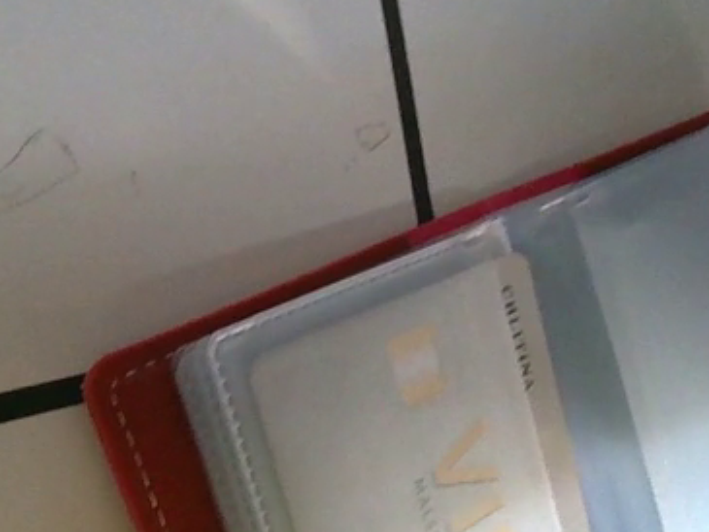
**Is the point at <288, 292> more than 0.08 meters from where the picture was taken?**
yes

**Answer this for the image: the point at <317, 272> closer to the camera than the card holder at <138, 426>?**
no

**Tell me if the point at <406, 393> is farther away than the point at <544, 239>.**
no

